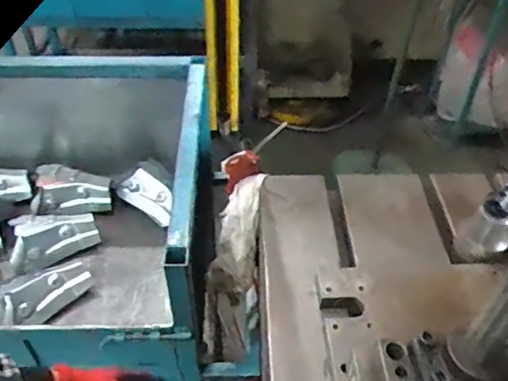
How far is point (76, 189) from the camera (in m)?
1.366
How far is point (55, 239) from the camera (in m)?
1.248
